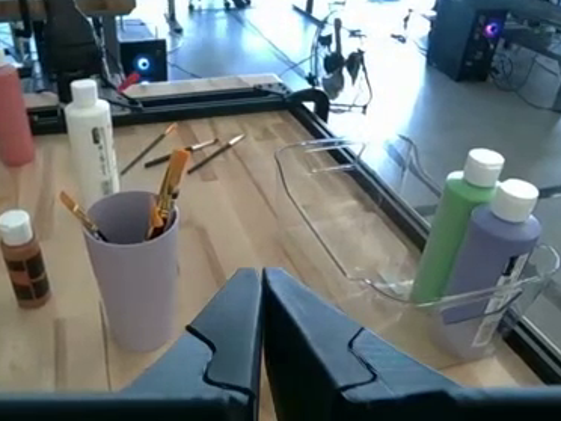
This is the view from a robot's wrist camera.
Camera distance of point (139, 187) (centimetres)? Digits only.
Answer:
64.3
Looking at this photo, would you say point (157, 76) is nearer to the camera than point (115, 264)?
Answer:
no
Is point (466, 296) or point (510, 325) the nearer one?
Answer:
point (466, 296)
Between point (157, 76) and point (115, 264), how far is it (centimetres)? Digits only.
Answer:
218.5
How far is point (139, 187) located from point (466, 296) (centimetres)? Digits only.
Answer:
42.3
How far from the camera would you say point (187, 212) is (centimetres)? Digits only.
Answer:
60.6
